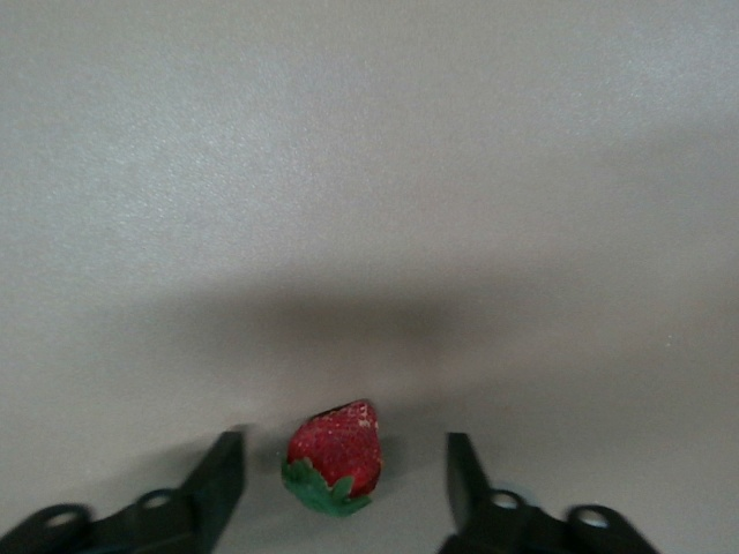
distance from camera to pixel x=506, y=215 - 16.2 centimetres
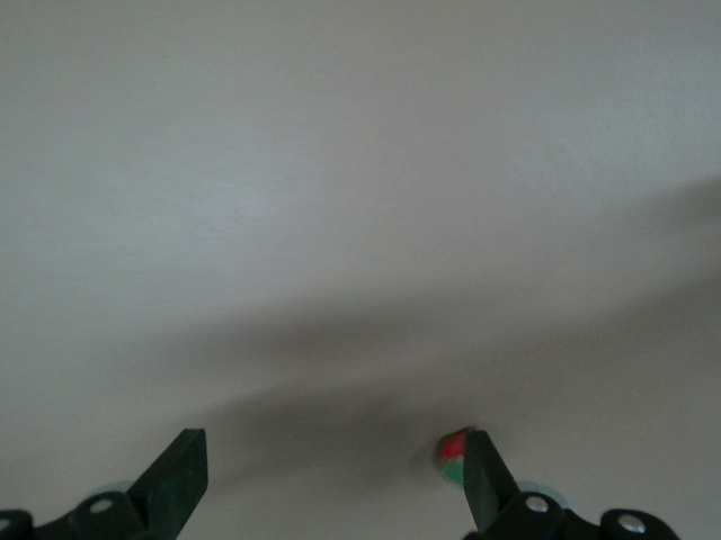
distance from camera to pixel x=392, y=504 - 28.0 centimetres
